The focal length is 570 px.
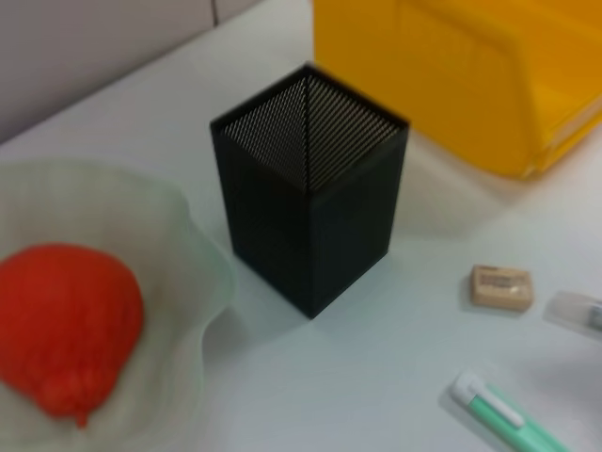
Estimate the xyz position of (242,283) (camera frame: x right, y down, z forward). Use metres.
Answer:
(-0.032, 0.034, 0.353)

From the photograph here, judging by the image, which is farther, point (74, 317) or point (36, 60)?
point (36, 60)

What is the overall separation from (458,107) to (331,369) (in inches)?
7.49

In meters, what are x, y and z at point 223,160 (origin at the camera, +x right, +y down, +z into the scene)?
(-0.036, -0.035, 0.291)

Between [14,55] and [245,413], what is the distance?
0.980ft

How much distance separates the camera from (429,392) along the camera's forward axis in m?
0.31

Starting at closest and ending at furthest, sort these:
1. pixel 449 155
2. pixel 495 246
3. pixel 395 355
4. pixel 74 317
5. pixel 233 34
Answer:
pixel 74 317
pixel 395 355
pixel 495 246
pixel 449 155
pixel 233 34

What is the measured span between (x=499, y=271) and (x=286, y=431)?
155 millimetres

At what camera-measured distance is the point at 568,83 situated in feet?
1.40

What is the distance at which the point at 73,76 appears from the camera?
45.4cm

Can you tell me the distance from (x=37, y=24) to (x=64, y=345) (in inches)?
9.83

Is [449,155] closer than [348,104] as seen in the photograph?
No

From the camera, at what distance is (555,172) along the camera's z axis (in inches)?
16.16

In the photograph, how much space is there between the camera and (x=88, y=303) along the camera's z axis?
28.3 cm

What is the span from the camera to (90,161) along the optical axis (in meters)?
0.34

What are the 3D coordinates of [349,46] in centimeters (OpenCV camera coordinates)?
(4.1, -13.5, 42.8)

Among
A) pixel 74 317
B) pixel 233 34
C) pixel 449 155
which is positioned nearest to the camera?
pixel 74 317

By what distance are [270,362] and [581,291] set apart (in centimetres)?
19.2

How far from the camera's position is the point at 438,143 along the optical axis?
423mm

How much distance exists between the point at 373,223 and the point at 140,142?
0.680 ft

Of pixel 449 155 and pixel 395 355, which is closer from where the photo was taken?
pixel 395 355

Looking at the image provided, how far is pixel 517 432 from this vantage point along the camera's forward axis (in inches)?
11.27

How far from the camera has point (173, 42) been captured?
1.651 ft
